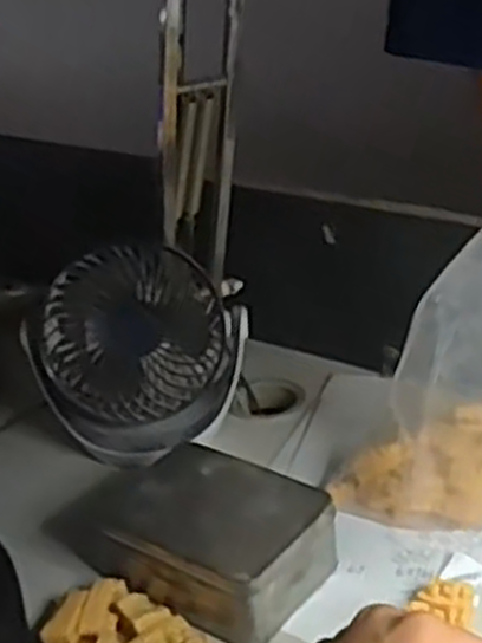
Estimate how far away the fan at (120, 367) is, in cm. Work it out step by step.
Edges: (21, 337), (247, 337)
Real size: about 16.6 cm
Apparent size = 247 - 21 = 226 px
Focal length: about 930 px
Depth = focal length * real size / apparent size = 930 * 16.6 / 226 = 68.3 cm
